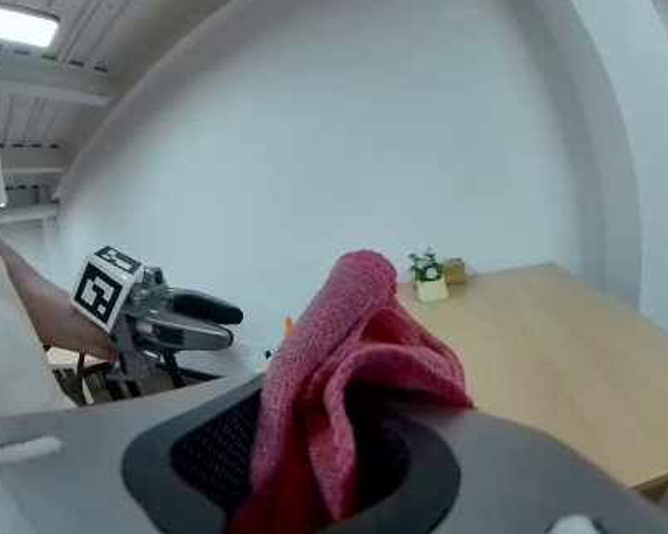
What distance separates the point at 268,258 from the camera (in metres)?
1.402

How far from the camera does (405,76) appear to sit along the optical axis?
3.155ft

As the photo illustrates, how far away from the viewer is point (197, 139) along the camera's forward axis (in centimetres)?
135.7

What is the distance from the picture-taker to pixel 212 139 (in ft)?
4.344

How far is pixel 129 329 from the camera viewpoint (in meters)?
0.209

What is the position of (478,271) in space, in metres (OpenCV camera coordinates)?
(0.651, 0.027, 1.073)

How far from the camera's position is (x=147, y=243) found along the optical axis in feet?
5.668

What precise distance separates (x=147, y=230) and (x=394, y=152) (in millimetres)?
1923

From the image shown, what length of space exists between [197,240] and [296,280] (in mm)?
789

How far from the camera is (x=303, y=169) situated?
121.3 cm

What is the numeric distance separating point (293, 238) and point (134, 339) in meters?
1.129

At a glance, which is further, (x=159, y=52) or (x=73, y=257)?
(x=73, y=257)

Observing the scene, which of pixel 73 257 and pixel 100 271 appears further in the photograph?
pixel 73 257

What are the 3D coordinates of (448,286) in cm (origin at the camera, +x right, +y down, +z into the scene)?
(46.7, 8.2, 99.3)

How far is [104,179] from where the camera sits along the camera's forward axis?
5.738ft

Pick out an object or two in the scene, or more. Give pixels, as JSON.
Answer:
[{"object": "cloth", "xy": [334, 381]}]

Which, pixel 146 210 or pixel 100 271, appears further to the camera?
pixel 146 210

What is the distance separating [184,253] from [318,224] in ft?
3.538
